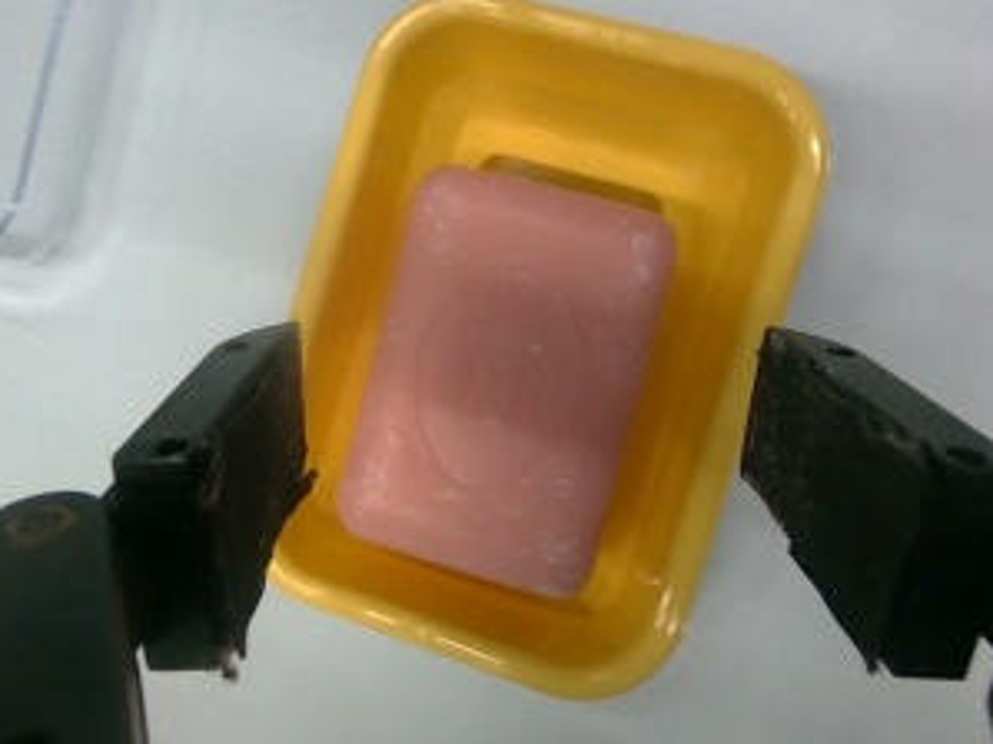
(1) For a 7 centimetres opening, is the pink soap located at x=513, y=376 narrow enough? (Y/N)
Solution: Y
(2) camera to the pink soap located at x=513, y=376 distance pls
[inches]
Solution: 5.4 inches
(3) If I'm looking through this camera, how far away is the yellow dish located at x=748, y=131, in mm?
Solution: 143 millimetres
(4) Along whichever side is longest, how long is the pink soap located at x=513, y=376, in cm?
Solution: 7.6 centimetres
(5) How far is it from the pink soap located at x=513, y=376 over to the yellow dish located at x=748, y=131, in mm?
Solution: 68 millimetres
